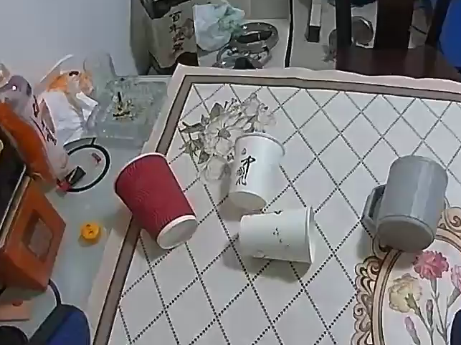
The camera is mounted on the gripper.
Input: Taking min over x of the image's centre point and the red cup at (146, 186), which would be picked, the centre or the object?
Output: the object
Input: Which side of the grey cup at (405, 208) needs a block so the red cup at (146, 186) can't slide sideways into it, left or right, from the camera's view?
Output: left
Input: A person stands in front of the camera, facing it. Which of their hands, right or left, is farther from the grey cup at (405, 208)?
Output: right
